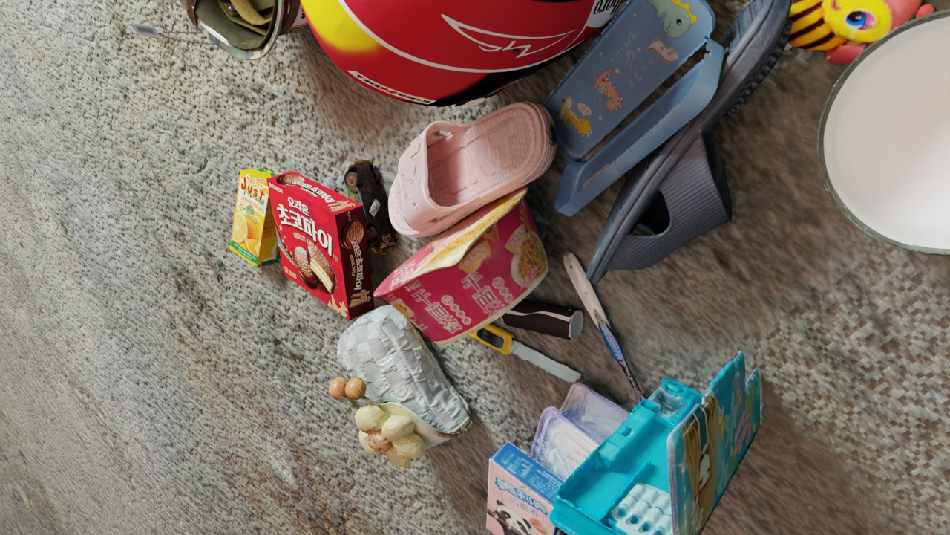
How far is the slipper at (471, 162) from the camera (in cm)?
67.3
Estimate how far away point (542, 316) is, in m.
0.677
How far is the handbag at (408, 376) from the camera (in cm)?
77.8
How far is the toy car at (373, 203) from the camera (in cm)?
78.9
